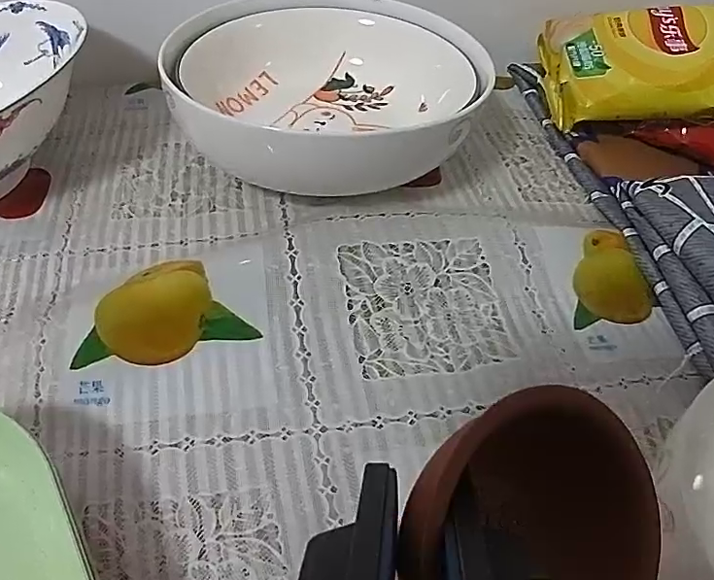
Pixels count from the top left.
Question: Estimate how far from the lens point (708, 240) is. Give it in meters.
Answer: 0.273 m.

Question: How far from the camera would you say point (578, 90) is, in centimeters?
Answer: 36.8 cm.

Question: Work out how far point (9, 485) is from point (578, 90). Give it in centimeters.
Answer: 39.0 cm.

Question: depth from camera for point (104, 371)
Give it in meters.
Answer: 0.245 m.

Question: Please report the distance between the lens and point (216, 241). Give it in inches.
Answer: 12.0 in.

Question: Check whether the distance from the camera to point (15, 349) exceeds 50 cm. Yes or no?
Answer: No.

